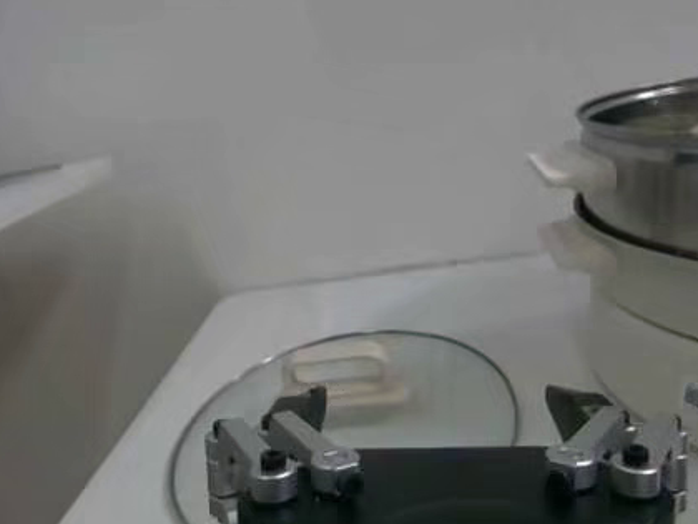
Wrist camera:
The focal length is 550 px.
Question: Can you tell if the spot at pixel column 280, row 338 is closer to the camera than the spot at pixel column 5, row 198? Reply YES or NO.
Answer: NO

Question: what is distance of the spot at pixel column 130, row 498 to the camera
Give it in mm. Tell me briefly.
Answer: Maybe 430 millimetres.

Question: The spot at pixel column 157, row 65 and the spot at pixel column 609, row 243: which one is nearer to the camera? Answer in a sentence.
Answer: It's the spot at pixel column 609, row 243.

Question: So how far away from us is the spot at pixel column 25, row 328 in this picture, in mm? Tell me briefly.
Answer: Depth: 816 millimetres.

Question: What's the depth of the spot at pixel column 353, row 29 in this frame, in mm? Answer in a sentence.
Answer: Its depth is about 635 millimetres.

